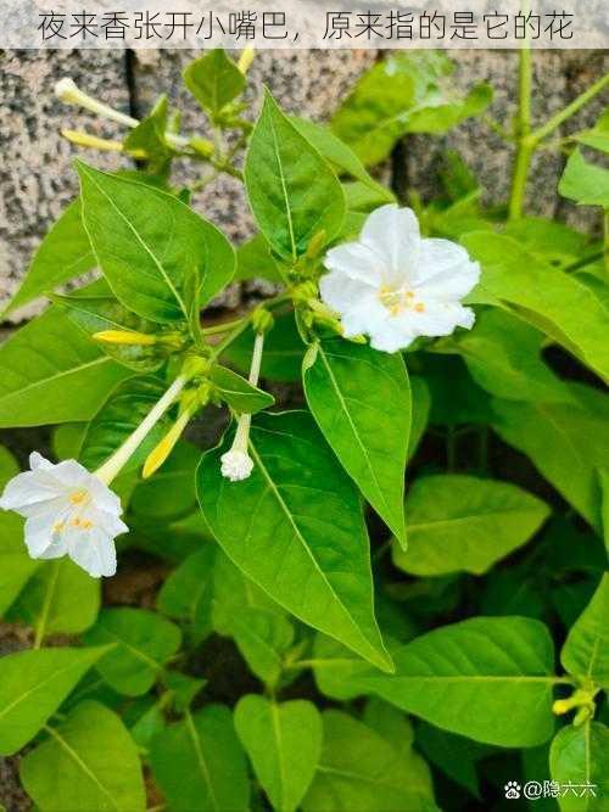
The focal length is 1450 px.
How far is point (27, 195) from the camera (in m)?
0.426
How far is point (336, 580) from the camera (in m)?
0.318
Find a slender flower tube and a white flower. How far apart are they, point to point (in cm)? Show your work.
Slender flower tube: at (240, 442), depth ≈ 32.0 cm
White flower: at (398, 281), depth ≈ 31.7 cm
Offset across the image ≈ 4.9 cm
Depth offset = 32.0 − 31.7 = 0.3 cm
Total distance = √(offset across the image² + depth offset²) = √(4.9² + 0.3²) = 4.9 cm
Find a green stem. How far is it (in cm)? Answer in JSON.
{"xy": [523, 135], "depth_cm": 43.1}
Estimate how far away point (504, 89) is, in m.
0.488
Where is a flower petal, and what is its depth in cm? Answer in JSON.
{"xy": [394, 241], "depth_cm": 31.3}
